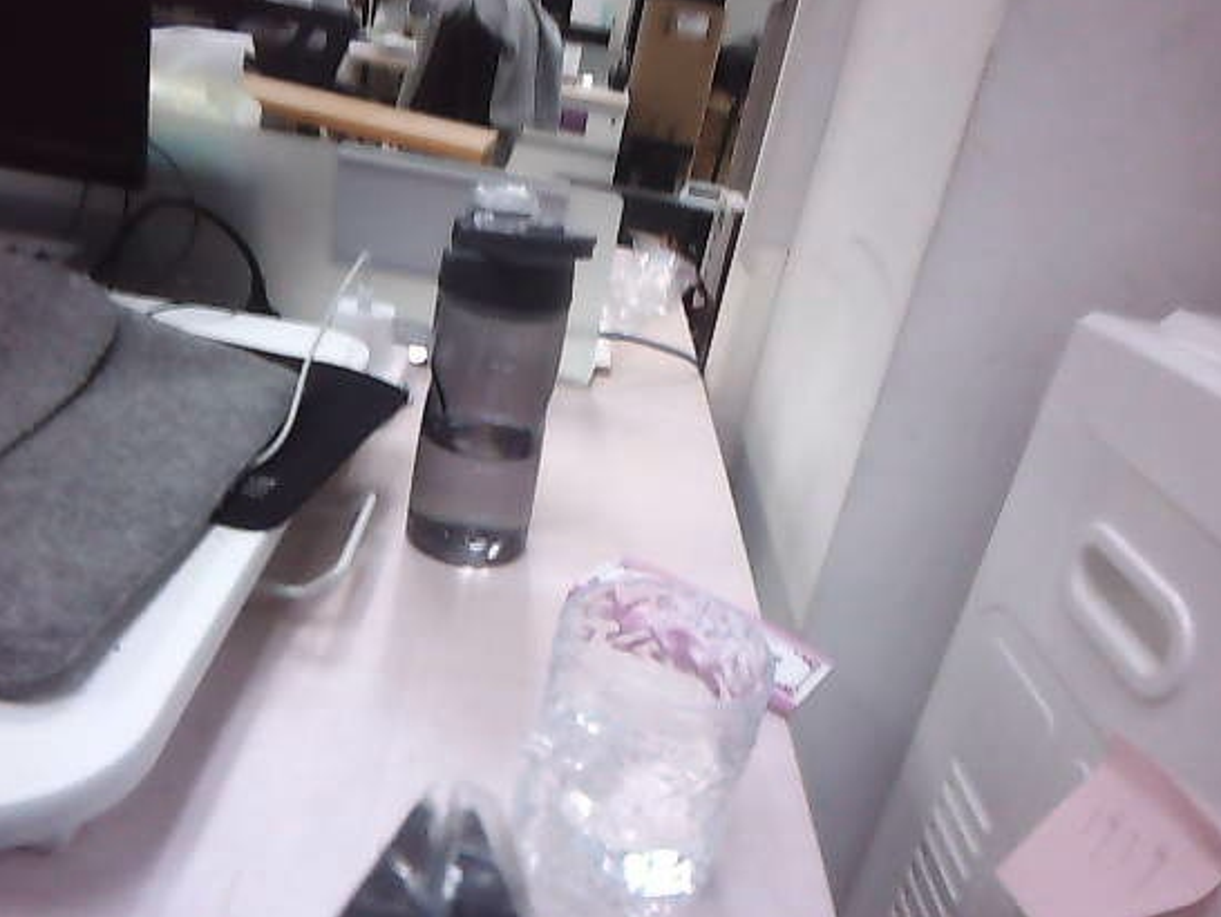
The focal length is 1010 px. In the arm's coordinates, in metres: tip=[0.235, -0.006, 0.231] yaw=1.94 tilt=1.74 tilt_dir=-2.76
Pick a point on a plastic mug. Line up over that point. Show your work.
Plastic mug: at (645, 741)
Going straight down, the gripper lands: below the image
Error right in the image ≈ 0.053 m
Error up in the image ≈ 0.195 m
Image right, in the arm's axes = (cos(yaw), sin(yaw)) = (cos(1.94), sin(1.94)) = (-0.361, 0.933)
Image up, in the arm's axes = (-sin(yaw), cos(yaw)) = (-0.933, -0.361)
Move = error right × image right + error up × image up = 0.053 × (-0.361, 0.933) + 0.195 × (-0.933, -0.361) = (-0.201, -0.021) m
Goal = tip + move = (0.235, -0.006) + (-0.201, -0.021) = (0.034, -0.027) m
Length of the move = √((-0.201)² + (-0.021)²) = 0.202 m
Lined up before moving (within 0.02 m)? 0.202 ≥ 0.02, so no
